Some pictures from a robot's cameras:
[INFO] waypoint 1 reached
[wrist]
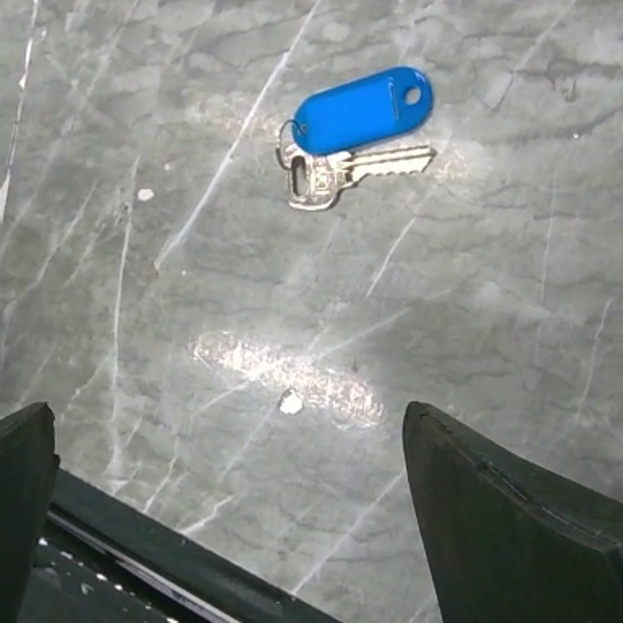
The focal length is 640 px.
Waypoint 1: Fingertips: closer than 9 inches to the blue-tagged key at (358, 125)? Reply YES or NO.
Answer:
YES
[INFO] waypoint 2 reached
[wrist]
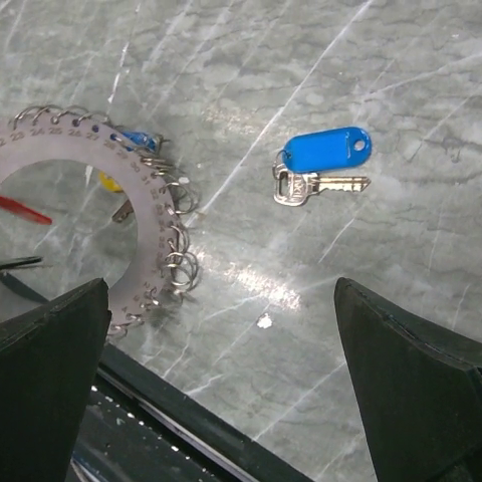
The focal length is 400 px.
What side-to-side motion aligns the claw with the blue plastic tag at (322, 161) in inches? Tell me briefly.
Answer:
2.1 inches to the right, roughly.
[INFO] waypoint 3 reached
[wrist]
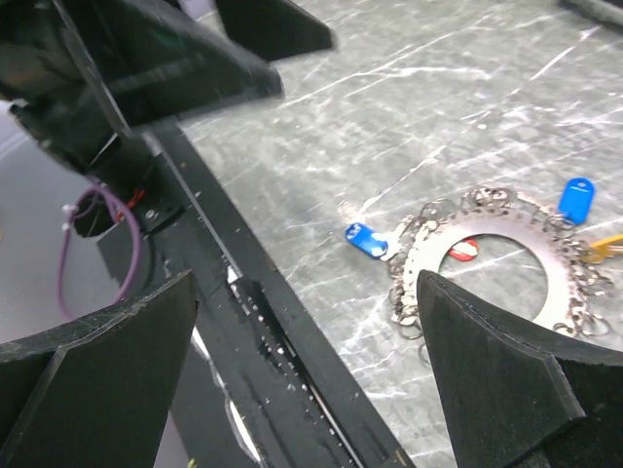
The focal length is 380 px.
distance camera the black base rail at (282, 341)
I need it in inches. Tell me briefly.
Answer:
Roughly 13.9 inches.
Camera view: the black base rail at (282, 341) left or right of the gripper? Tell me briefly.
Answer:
Left, judging by the image.
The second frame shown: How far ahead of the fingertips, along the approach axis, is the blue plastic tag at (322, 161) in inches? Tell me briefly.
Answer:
The blue plastic tag at (322, 161): 3.6 inches.
